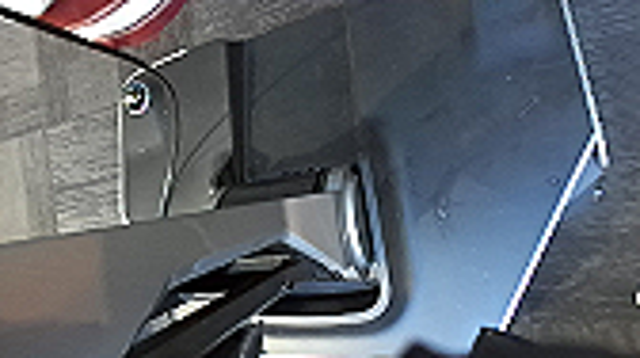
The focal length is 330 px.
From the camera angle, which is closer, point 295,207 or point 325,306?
point 295,207

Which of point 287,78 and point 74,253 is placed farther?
point 287,78

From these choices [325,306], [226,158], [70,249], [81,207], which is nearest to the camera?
[70,249]

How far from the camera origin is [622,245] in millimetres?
534

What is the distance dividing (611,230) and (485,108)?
1.261ft

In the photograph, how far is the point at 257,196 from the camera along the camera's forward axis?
0.368m

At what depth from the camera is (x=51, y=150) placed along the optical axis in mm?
1047

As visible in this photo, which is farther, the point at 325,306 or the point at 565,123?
the point at 325,306

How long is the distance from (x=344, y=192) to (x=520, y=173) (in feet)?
0.610

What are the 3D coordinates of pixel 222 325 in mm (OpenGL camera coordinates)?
(-47, -77, -178)

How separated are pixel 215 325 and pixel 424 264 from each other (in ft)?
0.878

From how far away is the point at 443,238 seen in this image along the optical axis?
1.206 ft

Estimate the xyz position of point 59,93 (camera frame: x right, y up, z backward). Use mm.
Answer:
(-793, 280, -1041)

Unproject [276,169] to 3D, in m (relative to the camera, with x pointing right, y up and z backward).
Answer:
(-0.050, 0.018, -0.478)

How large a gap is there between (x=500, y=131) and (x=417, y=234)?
14.3 centimetres

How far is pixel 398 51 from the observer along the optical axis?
0.407 meters

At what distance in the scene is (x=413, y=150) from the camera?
38.9cm

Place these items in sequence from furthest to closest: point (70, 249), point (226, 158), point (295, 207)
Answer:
point (226, 158), point (295, 207), point (70, 249)

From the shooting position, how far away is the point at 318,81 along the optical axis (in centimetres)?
48.0

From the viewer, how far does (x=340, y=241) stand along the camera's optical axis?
1.040ft

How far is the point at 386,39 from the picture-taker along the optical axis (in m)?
0.414

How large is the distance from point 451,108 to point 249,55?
1.079 feet

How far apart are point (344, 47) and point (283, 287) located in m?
0.359
